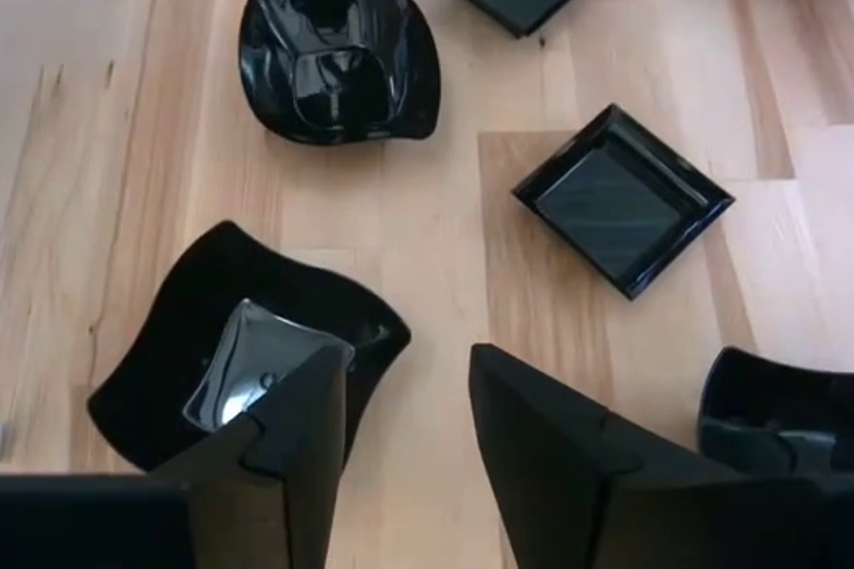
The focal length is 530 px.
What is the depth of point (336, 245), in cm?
22.9
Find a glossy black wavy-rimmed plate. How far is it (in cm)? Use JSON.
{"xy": [338, 58], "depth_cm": 22.1}
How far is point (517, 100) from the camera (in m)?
0.245
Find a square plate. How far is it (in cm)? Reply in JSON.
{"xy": [618, 194], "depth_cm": 21.8}
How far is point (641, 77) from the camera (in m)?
0.245
